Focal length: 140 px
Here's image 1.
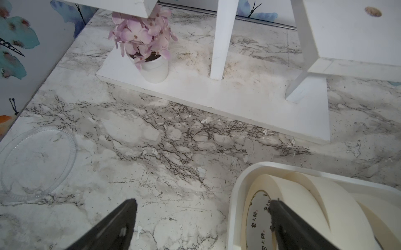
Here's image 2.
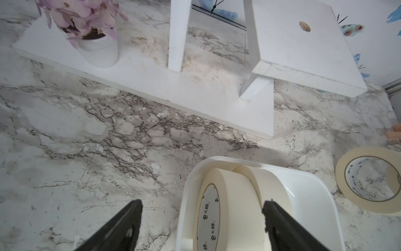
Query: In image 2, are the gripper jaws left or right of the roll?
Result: left
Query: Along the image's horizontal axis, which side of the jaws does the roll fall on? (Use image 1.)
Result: right
